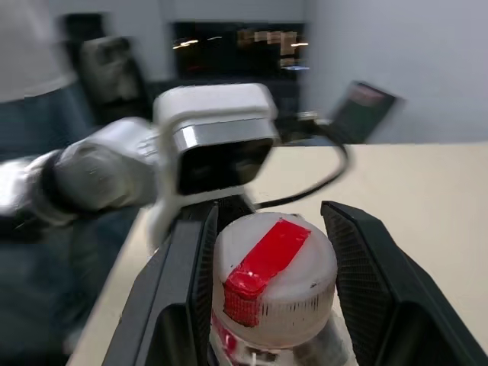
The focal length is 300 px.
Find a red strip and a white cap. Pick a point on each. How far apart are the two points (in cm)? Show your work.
Red strip: pixel (278, 247), depth ≈ 8.6 cm
White cap: pixel (290, 312), depth ≈ 7.9 cm
Difference in the image plane ≈ 1.6 cm
Depth difference = 8.6 − 7.9 = 0.7 cm
Distance = √(difference in the image plane² + depth difference²) = √(1.6² + 0.7²) = 1.7 cm
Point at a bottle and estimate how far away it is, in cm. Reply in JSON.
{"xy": [275, 263], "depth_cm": 8.2}
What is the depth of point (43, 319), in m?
0.887
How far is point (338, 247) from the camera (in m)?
0.089
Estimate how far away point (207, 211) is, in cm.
8.9
